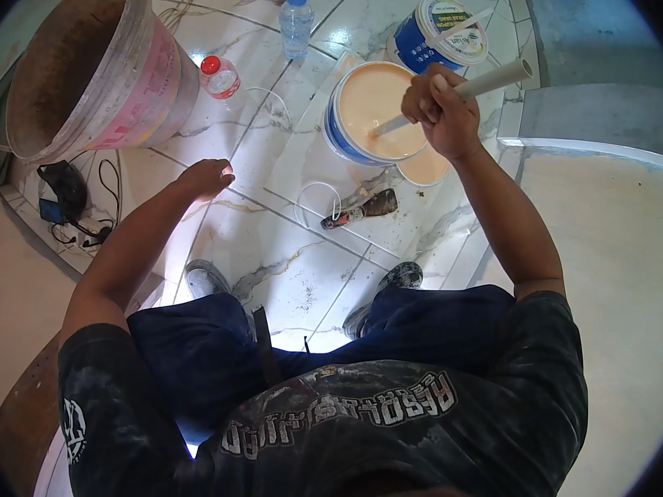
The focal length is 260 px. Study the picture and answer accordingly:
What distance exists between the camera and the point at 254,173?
0.557 m

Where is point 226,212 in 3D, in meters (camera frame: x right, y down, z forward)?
(-0.251, -0.085, 0.574)

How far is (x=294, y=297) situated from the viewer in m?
0.674

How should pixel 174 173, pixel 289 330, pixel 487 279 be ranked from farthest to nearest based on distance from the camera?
pixel 289 330 > pixel 487 279 > pixel 174 173

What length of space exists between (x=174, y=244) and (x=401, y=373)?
59.5 cm

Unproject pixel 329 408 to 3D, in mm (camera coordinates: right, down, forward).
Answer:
(0, 140, 193)

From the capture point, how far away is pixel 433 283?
748 mm

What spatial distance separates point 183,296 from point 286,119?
53.8 centimetres

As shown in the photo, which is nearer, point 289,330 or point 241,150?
point 241,150

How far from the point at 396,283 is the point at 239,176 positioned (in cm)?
48.2

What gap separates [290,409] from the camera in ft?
0.701

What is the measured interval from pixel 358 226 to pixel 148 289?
55.5 centimetres

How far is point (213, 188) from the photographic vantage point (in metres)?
0.410

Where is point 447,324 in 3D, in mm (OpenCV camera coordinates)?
(166, 108, 326)

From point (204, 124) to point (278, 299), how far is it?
484 mm

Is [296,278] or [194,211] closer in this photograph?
[194,211]

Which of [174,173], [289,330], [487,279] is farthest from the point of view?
[289,330]

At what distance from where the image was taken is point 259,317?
398 millimetres

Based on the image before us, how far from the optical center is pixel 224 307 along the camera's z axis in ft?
1.569

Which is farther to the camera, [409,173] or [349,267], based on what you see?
[349,267]

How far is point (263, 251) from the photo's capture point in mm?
621

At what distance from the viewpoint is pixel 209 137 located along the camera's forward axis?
0.509 metres

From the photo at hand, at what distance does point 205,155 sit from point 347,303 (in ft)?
1.770
